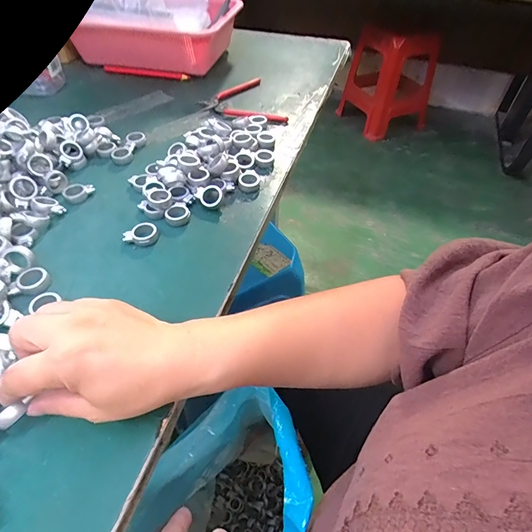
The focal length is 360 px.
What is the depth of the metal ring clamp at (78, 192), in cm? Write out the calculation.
Edges: (62, 192), (94, 192)
True span across the line of sight ≈ 3.8 cm
Span in the image = 94 − 62 = 32 px
Depth = focal length × true span ÷ span in the image = 360 × 3.8 ÷ 32 = 42.8 cm
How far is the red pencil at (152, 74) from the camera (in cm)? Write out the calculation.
Edges: (103, 68), (190, 78)
True span across the line of sight ≈ 15.9 cm
Span in the image = √((190 − 103)² + (78 − 68)²) = 88 px
Depth = focal length × true span ÷ span in the image = 360 × 15.9 ÷ 88 = 65.0 cm
